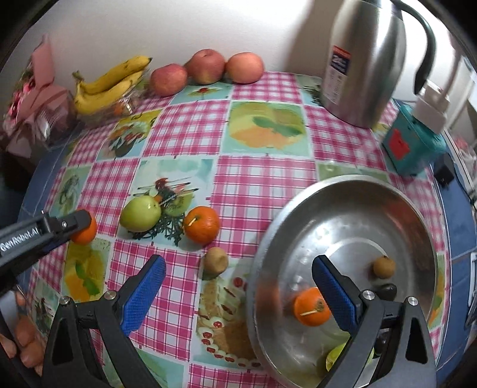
[request] For someone opposite the camera, to bring the stem at pixel <308, 313> closer to the small brown lumpy fruit at pixel <215, 261>, should I say move it to your left or right?
[reply] right
[request] Does the small brown round fruit at pixel <384, 267> appear somewhere other than right of the photo's centre?
[reply] no
[request] With the photo rotated by two full turns, is the stem at pixel <308, 313> to the right or left of the small brown round fruit at pixel <384, 267>?
[reply] left
